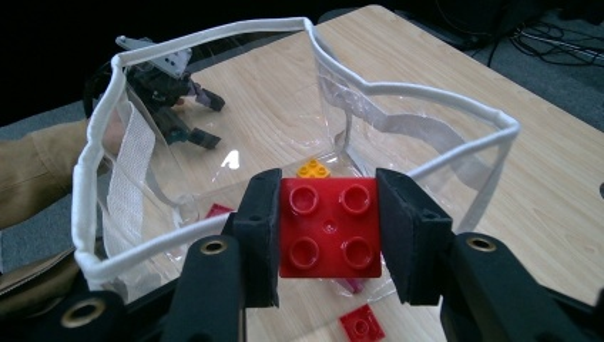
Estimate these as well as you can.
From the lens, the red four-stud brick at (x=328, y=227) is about 10 centimeters away.
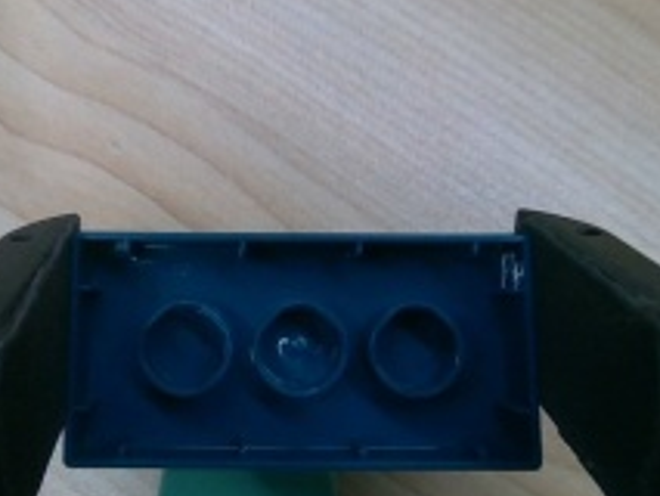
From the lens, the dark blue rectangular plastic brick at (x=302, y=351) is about 8 centimeters away.
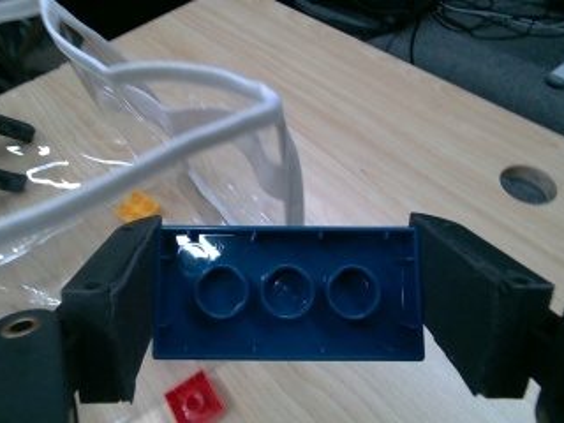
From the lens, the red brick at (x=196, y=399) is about 26 centimeters away.
